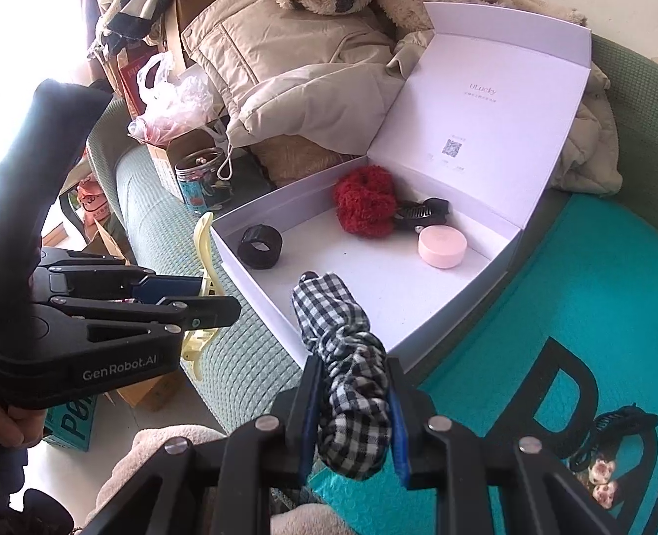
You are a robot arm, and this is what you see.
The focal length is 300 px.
Of the pair point [301, 357] and the black-and-white checked scrunchie at [347, 367], the one farther out is point [301, 357].
The teal bag at [598, 317] is at a depth of 22.0 cm.
Between point [281, 147] and point [330, 378], the one that comes first in depth is point [330, 378].
The teal bag at [598, 317] and point [330, 378] sit about 30.7 cm from each other.
Of point [319, 348] and point [520, 254], the one farther from the camera is point [520, 254].
